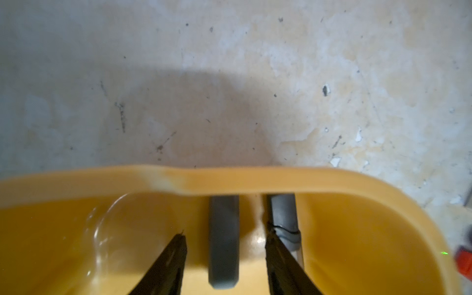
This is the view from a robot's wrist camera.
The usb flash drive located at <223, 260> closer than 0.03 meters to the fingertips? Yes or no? yes
